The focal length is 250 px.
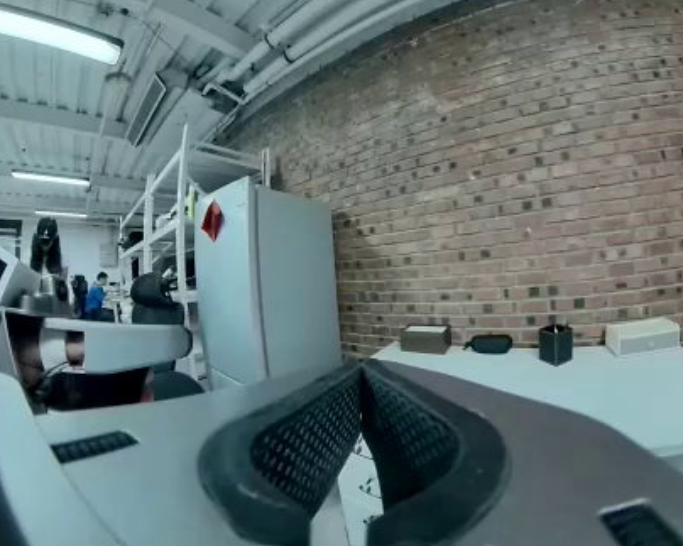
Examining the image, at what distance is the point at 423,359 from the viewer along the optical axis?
1010mm

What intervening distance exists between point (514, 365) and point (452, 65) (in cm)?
139.0

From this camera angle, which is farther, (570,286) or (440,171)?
(440,171)

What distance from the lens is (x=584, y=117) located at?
0.657 metres

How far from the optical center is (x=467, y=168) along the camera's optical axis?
0.990m

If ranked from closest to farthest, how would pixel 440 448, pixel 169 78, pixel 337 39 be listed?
pixel 440 448, pixel 337 39, pixel 169 78

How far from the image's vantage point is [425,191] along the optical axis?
1120 millimetres

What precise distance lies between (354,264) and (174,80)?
6.739 ft

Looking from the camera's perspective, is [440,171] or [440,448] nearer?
[440,448]

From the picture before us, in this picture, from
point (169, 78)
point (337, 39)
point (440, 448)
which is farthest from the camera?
point (169, 78)

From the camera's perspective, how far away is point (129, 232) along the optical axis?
3.245 metres

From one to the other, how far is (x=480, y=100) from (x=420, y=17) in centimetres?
72.3

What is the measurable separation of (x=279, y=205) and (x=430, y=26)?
1312mm

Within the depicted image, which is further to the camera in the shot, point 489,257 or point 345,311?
point 345,311

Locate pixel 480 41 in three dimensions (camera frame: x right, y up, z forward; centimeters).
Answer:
(68.4, 113.1, 84.1)

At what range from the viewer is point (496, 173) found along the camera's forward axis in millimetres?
920

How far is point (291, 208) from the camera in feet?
3.727

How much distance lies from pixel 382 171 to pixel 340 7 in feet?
3.398

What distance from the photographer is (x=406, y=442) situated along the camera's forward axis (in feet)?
0.282

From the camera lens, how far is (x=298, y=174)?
160.8cm

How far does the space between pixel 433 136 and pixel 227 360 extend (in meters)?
1.419

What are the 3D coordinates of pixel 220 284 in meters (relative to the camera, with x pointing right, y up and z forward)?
(-0.529, -0.061, 1.084)

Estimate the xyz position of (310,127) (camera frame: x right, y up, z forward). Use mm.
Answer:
(-223, 960, 1527)
